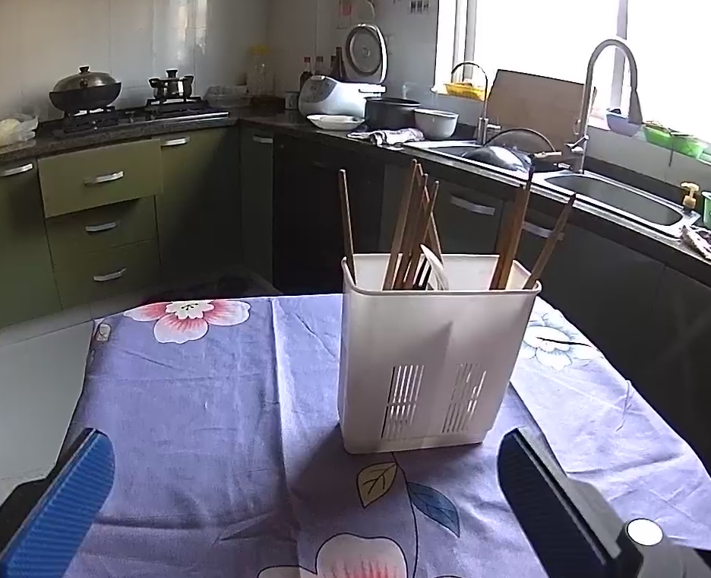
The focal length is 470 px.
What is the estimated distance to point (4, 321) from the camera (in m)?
1.530

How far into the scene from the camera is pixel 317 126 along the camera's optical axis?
62.89 inches

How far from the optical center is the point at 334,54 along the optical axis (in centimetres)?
205.1

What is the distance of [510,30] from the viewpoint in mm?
1564

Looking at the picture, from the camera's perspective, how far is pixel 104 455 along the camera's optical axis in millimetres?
96

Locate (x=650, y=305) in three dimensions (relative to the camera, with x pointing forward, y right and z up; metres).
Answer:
(0.809, 0.599, -0.027)

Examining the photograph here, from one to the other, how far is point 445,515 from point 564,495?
0.281 m

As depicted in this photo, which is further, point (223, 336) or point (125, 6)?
point (125, 6)

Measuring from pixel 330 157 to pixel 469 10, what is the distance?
36.97 inches

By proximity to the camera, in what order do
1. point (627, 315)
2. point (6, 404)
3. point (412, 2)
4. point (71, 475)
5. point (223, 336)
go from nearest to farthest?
point (71, 475)
point (223, 336)
point (627, 315)
point (6, 404)
point (412, 2)

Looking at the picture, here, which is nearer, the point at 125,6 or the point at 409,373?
the point at 409,373

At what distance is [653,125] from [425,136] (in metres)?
0.769

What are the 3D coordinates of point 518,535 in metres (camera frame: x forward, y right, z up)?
(0.312, 0.131, -0.188)

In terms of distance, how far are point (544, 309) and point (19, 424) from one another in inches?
61.46

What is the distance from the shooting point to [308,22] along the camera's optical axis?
6.867ft

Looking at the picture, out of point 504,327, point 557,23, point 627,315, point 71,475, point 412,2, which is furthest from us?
point 412,2

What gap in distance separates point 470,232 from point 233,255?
133.0cm

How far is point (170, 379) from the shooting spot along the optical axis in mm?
448

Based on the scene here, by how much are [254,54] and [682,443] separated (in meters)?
2.581

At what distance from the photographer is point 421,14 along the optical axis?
5.578 feet

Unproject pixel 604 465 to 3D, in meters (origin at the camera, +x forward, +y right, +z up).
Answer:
(0.376, 0.240, -0.163)

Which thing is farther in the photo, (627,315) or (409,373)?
(627,315)

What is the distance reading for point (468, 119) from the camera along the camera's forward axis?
169.2cm
